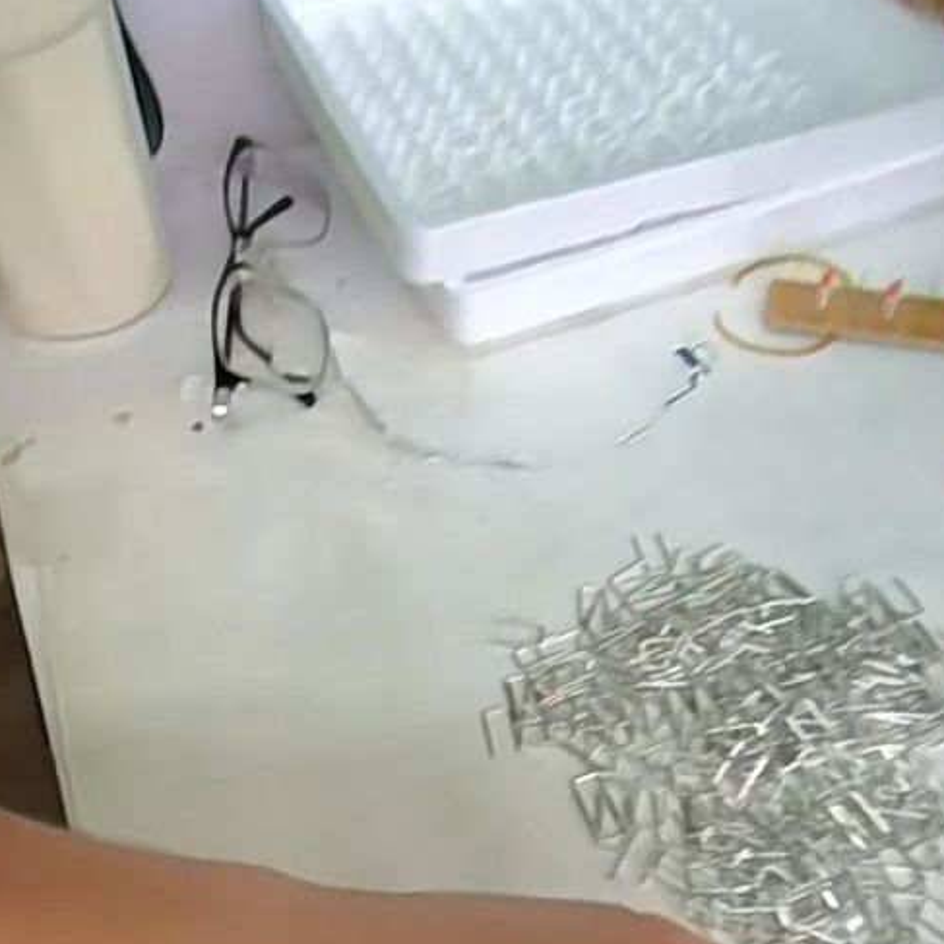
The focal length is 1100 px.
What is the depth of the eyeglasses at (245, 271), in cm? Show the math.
Opposite edges: (245, 136), (245, 388)
Real size ≈ 9.4 cm
Apparent size = 388 − 136 = 252 px
Depth = focal length × real size / apparent size = 1100 × 9.4 / 252 = 41.0 cm
